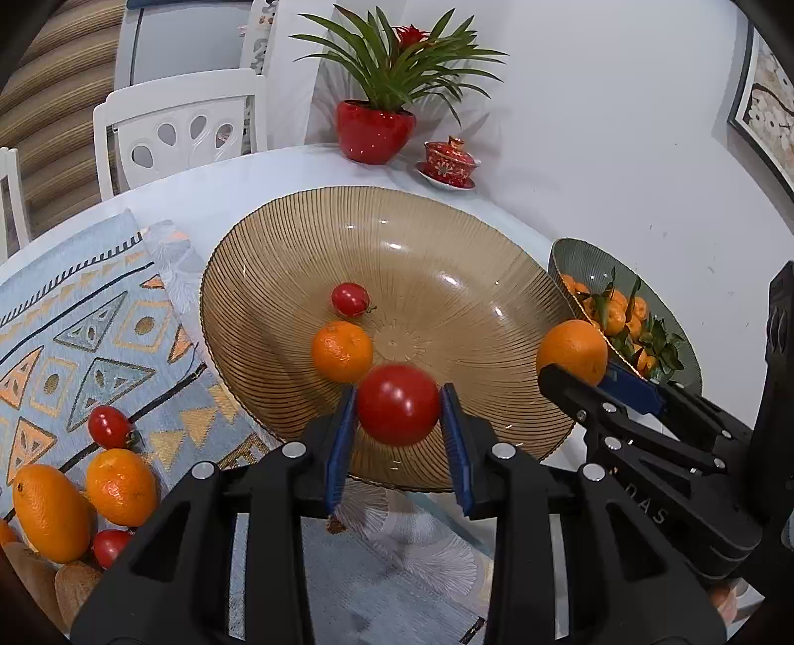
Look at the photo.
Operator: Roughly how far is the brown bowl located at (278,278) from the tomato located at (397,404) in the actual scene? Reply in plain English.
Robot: Best guess: 16.4 cm.
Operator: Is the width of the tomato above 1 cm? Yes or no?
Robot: yes
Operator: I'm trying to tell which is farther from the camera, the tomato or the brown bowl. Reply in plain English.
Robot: The farther one is the brown bowl.
